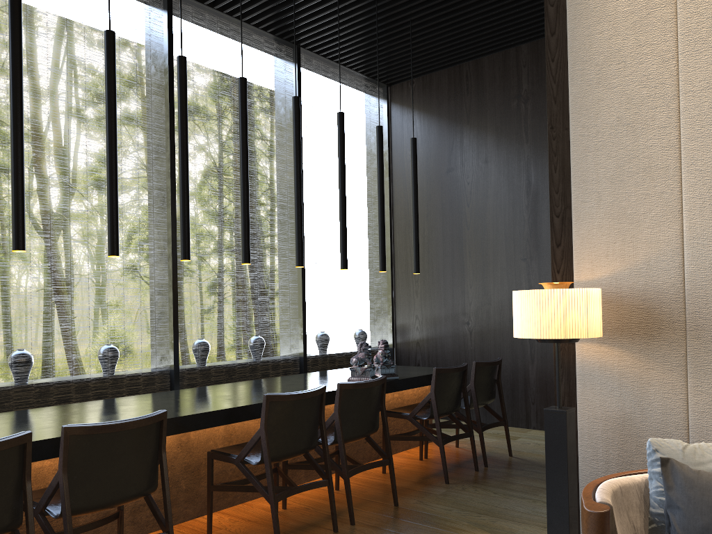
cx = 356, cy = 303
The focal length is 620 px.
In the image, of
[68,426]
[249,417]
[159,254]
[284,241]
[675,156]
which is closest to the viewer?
[68,426]

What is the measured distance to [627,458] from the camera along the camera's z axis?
279 centimetres

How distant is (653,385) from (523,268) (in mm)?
3686

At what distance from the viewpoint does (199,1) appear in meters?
5.29

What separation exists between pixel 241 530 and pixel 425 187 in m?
4.65

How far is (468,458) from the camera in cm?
511

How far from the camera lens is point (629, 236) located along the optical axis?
9.13 ft

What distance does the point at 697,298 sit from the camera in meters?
2.61

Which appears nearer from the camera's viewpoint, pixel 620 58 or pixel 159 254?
pixel 620 58

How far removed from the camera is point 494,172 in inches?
256

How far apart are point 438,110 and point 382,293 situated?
2201mm

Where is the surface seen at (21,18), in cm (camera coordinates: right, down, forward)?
(-167, -142, 307)

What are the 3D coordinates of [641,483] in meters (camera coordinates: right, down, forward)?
(1.09, 0.69, 2.36)

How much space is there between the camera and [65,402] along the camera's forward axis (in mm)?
4430

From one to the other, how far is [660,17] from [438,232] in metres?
4.32

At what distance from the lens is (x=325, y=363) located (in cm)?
653

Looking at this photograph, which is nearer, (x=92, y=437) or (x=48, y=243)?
(x=92, y=437)

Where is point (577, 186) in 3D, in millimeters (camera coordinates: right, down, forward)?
(1055, -556, 2933)

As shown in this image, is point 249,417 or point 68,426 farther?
point 249,417

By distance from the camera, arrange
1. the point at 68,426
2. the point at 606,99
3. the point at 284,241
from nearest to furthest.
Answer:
the point at 68,426, the point at 606,99, the point at 284,241

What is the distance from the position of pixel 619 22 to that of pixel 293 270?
4.03 metres

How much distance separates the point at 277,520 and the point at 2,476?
1.36m

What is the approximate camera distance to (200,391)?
4337mm
